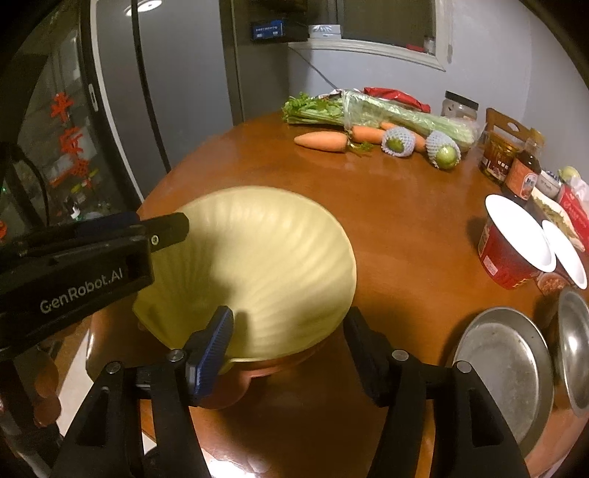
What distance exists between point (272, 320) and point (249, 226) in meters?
0.08

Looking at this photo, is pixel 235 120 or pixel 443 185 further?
pixel 235 120

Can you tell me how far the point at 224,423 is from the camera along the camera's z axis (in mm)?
103

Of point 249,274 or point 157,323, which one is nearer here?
point 157,323

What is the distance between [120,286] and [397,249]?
20.5 centimetres

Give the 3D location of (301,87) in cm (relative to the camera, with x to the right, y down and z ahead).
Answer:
(6.7, -100.1, 111.9)

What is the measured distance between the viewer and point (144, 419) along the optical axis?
9.7 centimetres

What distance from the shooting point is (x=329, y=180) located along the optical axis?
275mm

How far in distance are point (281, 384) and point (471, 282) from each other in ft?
0.61

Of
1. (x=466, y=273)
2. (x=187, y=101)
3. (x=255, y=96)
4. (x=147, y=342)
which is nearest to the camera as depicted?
(x=147, y=342)

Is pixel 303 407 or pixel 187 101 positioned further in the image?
pixel 187 101

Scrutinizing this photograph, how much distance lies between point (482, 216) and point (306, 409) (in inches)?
12.40

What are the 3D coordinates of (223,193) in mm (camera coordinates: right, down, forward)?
(-57, -49, 181)

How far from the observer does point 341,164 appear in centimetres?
30.5

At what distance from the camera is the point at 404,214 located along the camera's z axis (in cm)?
22.7

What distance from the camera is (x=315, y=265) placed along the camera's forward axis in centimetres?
15.5

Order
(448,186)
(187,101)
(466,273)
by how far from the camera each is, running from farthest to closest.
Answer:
1. (187,101)
2. (448,186)
3. (466,273)

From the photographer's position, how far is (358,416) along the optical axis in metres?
0.10

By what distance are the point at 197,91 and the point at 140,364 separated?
94.8cm

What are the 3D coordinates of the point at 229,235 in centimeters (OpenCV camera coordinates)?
(-5.0, -1.3, 18.2)

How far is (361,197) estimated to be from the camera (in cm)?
24.8

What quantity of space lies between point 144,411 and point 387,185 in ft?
1.12

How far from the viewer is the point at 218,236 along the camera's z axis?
0.18 meters
